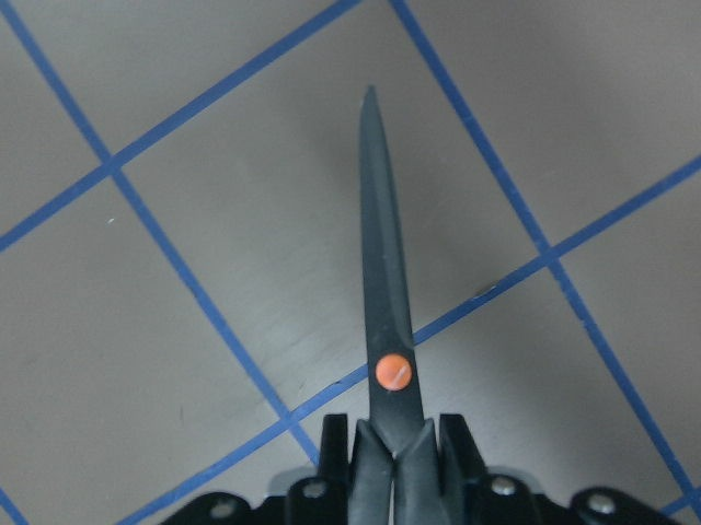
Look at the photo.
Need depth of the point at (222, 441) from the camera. around 41.3 centimetres
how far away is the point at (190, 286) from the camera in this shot around 39.5 centimetres
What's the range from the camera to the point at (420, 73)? around 37.1 centimetres
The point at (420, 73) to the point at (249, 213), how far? around 16.4 centimetres
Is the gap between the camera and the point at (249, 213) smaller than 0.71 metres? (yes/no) yes
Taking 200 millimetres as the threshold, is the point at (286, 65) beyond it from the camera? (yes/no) yes
